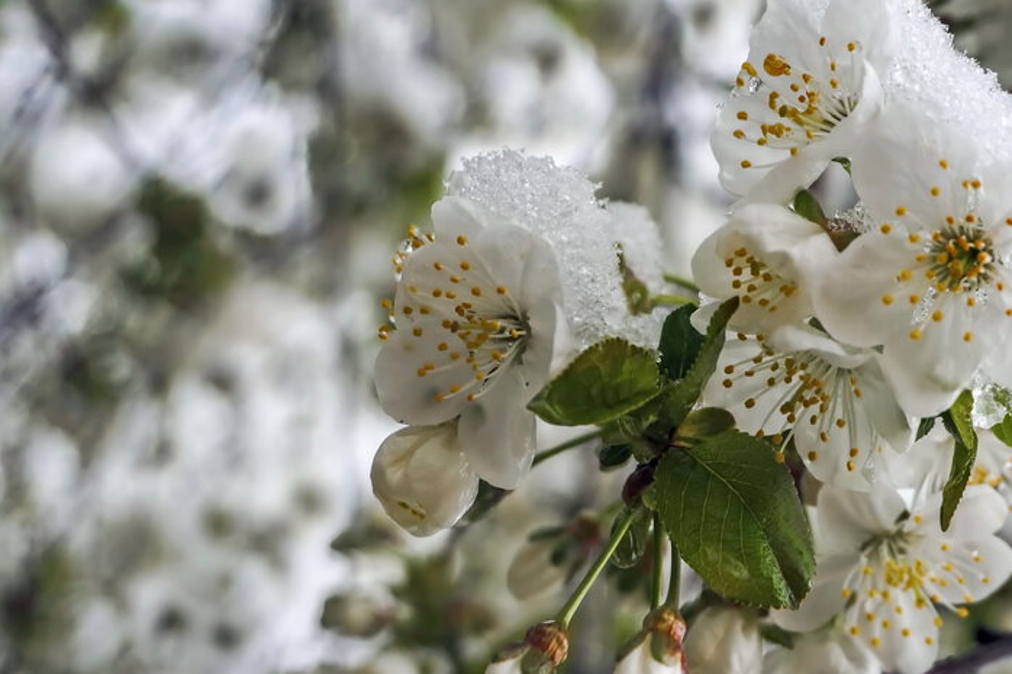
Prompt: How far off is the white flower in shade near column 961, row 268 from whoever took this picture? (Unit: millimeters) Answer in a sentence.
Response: The white flower in shade near column 961, row 268 is at a depth of 153 millimeters.

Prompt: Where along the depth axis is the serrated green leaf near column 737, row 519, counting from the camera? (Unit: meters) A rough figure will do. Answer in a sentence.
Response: The estimated depth of the serrated green leaf near column 737, row 519 from the camera is 0.15 meters.

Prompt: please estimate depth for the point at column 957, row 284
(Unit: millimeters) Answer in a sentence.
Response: From where the picture was taken, the point at column 957, row 284 is about 153 millimeters away.

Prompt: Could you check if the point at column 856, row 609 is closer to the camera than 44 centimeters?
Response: yes

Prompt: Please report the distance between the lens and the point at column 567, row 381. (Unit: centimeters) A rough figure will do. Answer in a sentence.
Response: Measured from the camera, the point at column 567, row 381 is 15 centimeters away.

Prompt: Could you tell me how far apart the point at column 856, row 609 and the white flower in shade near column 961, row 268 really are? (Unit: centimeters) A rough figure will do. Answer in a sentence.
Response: The point at column 856, row 609 and the white flower in shade near column 961, row 268 are 4 centimeters apart.

